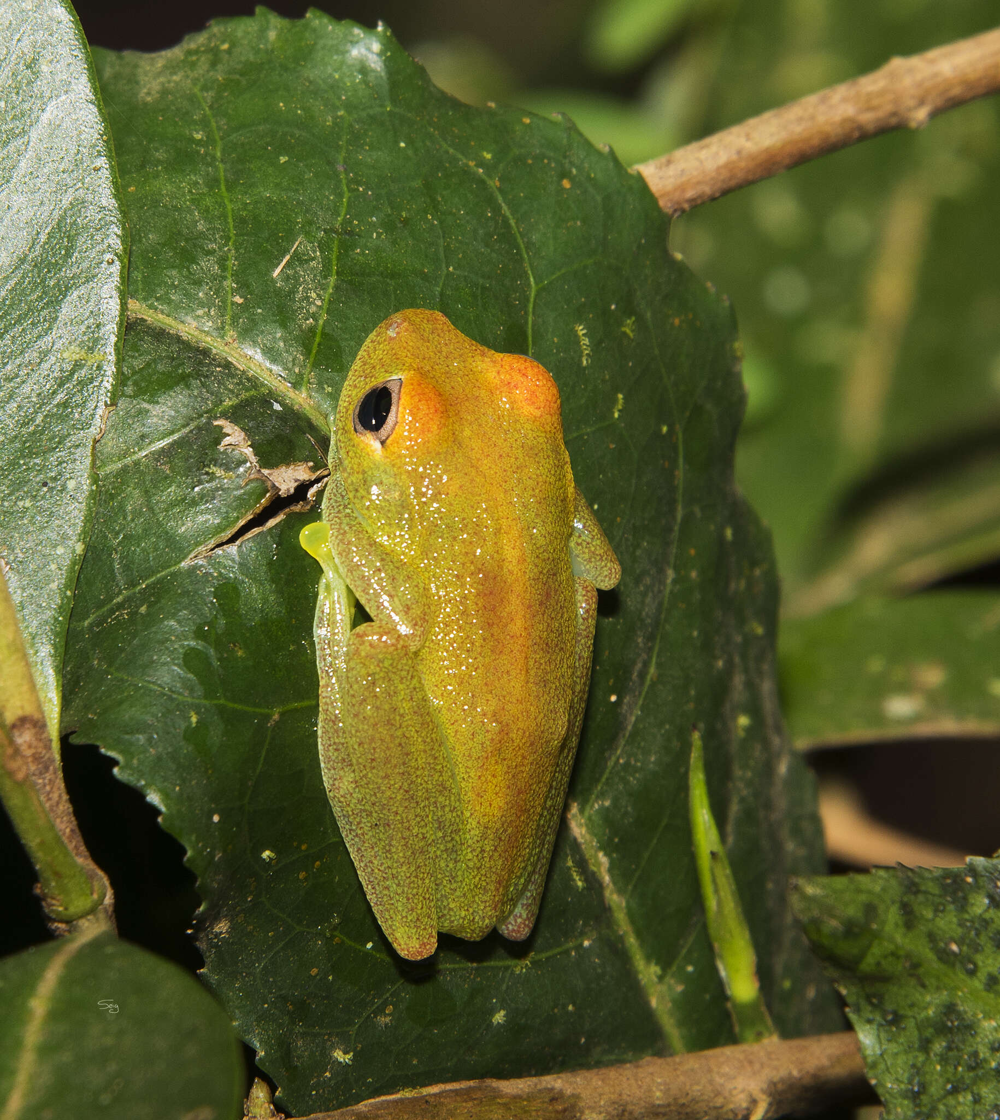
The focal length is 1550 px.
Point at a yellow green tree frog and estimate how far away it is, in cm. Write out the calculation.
Position in the image: (453, 628)
Edge pixels: (440, 315), (453, 933)
Span in the image = √((453 − 440)² + (933 − 315)²) = 618 px
Physical span ≈ 3.5 cm
Depth = focal length × physical span ÷ span in the image = 1550 × 3.5 ÷ 618 = 8.8 cm
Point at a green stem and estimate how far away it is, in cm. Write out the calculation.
Position in the image: (726, 914)
Edge pixels: (693, 730), (755, 1042)
Span in the image = √((755 − 693)² + (1042 − 730)²) = 318 px
Physical span ≈ 2.0 cm
Depth = focal length × physical span ÷ span in the image = 1550 × 2.0 ÷ 318 = 9.7 cm
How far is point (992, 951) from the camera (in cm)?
8.3
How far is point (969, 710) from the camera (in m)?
0.115
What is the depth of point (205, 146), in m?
0.084
